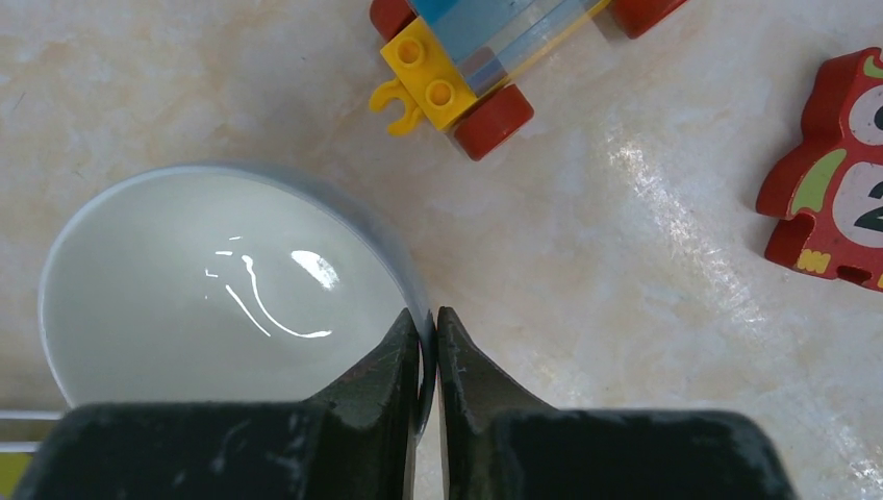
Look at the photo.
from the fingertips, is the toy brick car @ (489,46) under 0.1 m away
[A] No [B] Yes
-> [B]
